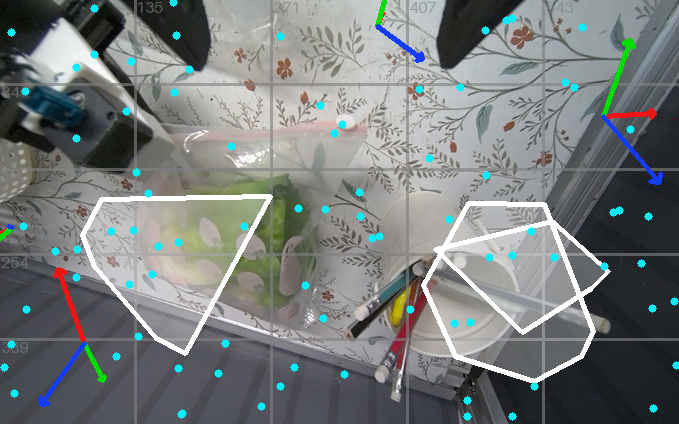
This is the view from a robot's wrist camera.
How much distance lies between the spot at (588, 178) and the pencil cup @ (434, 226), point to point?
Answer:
180 mm
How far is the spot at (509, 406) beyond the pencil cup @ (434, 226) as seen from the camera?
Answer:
156 mm
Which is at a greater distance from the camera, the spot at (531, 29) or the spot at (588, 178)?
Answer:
the spot at (588, 178)
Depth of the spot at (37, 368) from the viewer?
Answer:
313 mm
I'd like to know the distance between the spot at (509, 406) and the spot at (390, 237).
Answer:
314 mm
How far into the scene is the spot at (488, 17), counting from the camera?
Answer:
72 mm
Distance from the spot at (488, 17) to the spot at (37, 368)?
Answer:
532 mm
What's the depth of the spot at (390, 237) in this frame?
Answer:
248 mm
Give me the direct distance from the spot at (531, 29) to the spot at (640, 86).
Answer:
104 mm
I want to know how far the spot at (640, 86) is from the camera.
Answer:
239 mm
